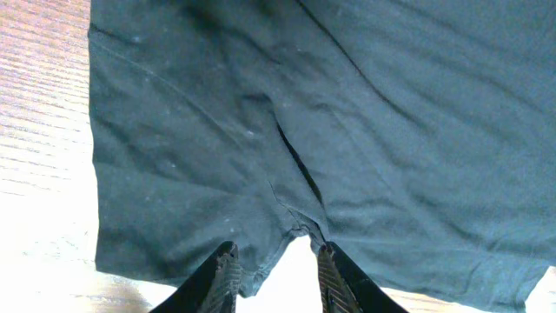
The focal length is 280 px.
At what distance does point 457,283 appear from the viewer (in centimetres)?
30.9

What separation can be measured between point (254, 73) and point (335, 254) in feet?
0.447

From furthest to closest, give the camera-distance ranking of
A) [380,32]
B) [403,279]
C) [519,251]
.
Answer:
[519,251], [403,279], [380,32]

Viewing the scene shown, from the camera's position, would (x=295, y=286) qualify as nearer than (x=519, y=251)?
Yes

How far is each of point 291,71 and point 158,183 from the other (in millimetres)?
119

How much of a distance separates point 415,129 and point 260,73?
0.456 ft

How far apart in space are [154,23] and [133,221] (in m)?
0.131

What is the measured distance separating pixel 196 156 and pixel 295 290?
15.6 centimetres

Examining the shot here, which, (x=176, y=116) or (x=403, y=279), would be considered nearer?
(x=176, y=116)

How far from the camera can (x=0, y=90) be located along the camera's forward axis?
0.154 metres

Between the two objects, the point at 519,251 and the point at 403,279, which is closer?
the point at 403,279

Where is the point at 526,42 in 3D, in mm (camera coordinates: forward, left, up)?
(236, -209, 97)

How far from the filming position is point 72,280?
0.653 feet

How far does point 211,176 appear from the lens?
0.662 ft

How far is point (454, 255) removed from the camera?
297 millimetres

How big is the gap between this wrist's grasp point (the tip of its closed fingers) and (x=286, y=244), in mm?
148

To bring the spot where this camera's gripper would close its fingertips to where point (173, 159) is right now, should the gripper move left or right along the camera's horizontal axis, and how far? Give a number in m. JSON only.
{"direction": "left", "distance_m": 0.071}

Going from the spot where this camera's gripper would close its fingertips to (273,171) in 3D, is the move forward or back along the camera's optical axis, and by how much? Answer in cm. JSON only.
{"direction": "forward", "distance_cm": 11.8}

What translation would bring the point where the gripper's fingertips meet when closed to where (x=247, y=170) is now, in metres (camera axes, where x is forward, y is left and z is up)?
(0.112, 0.023, 0.024)

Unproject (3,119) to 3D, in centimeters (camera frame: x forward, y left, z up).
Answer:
(15.9, 15.7, 2.1)

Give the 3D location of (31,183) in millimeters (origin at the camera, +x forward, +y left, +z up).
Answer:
(172, 153, -16)

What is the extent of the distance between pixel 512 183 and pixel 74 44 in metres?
0.387

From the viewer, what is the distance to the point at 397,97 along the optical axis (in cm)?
22.0

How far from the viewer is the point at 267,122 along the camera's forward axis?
0.655ft

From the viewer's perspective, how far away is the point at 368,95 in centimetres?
21.3

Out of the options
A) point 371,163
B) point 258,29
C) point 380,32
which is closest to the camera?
point 258,29

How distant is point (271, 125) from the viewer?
0.201m
